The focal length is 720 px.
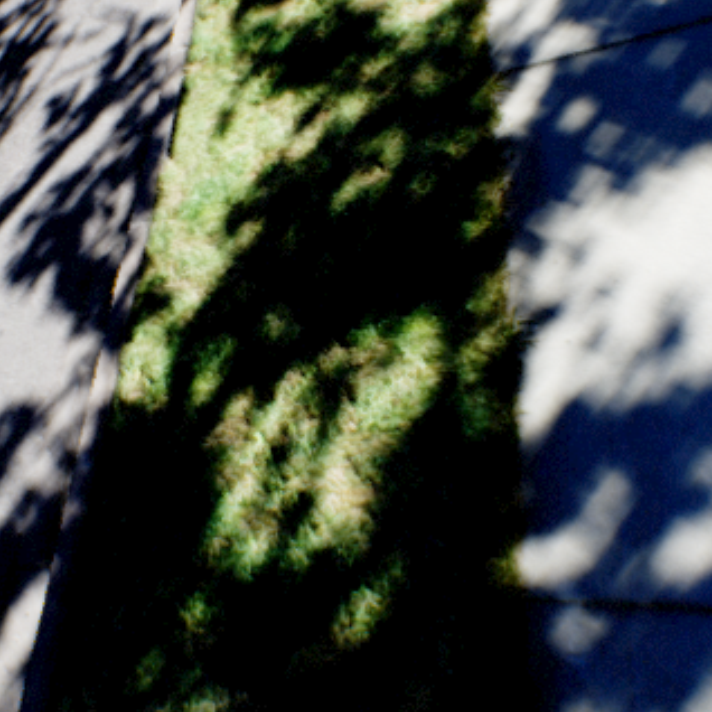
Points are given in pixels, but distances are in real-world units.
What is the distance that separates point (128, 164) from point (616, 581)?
3.53 meters

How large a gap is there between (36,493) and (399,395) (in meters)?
2.04

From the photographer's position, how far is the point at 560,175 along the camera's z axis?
3.00 m

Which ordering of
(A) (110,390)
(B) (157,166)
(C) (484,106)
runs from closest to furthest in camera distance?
(C) (484,106) → (A) (110,390) → (B) (157,166)

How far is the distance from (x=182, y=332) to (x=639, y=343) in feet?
6.69

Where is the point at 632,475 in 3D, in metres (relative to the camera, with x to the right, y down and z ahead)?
(0.88, 0.36, 2.53)

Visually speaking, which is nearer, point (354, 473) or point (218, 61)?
point (354, 473)

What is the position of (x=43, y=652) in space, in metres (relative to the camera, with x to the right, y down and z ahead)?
(-1.36, 1.26, 3.19)

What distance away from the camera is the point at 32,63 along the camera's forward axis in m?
5.37

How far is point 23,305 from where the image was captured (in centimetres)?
428

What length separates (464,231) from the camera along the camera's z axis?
3081 millimetres

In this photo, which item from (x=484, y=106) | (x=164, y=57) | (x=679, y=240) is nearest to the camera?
(x=679, y=240)

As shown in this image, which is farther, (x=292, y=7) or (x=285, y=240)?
(x=292, y=7)

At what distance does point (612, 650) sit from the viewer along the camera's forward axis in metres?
2.40

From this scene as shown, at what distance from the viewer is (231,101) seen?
158 inches

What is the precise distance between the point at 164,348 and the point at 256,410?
2.22ft

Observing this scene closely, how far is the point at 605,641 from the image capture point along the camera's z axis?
2412mm

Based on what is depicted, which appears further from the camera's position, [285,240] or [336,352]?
[285,240]

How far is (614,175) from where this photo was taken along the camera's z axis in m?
2.91

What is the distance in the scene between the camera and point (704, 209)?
8.94 ft

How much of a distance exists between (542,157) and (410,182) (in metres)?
0.58

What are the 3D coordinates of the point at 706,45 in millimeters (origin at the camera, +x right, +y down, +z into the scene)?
(1422, -1281, 2941)

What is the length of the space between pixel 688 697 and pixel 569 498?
598 mm
